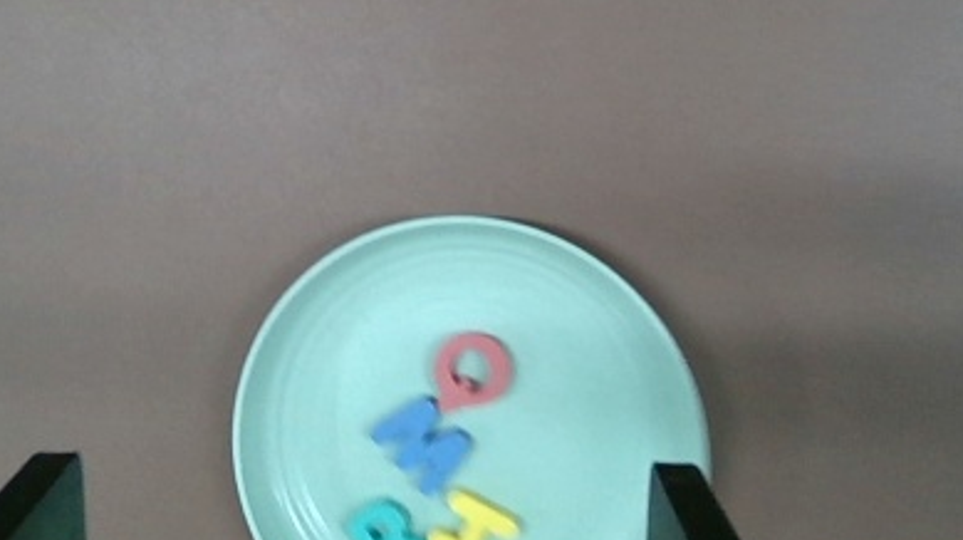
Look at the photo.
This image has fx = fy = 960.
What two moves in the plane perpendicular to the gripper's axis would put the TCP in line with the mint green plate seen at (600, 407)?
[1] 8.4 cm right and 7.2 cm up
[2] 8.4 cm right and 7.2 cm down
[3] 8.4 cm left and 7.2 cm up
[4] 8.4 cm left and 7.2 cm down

[2]

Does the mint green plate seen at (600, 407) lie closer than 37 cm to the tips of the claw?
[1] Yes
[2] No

[1]

